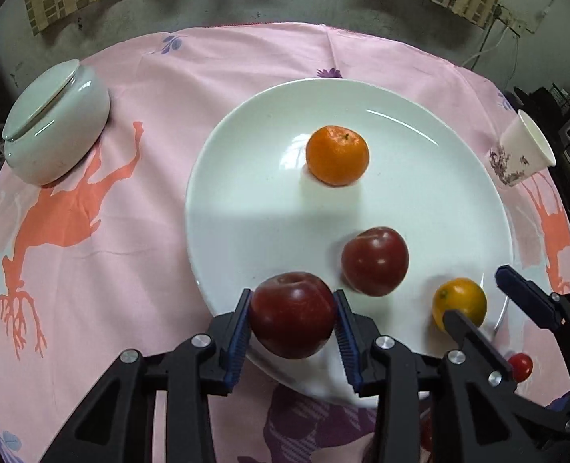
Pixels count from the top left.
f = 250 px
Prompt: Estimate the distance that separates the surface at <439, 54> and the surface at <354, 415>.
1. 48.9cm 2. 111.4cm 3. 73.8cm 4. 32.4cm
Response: 2

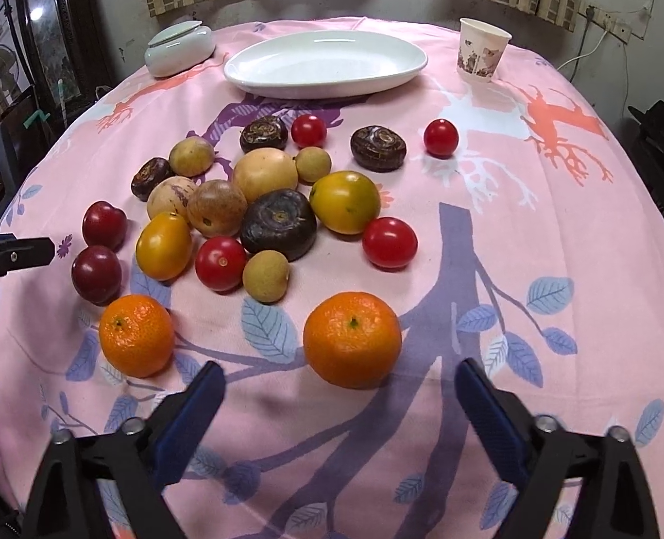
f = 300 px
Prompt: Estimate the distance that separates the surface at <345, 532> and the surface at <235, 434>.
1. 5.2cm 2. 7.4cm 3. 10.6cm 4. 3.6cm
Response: 2

